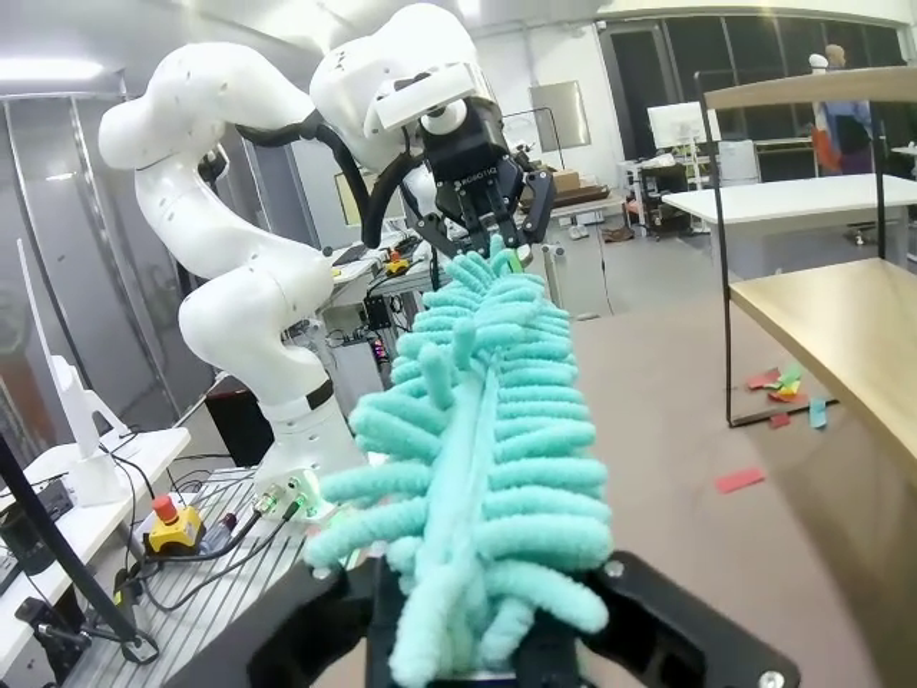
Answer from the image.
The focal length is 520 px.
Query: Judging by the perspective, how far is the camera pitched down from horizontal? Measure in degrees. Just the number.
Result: 21
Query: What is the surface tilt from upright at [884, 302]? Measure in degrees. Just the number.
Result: 89
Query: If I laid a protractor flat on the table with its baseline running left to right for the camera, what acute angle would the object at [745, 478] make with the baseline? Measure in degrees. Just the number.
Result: 1
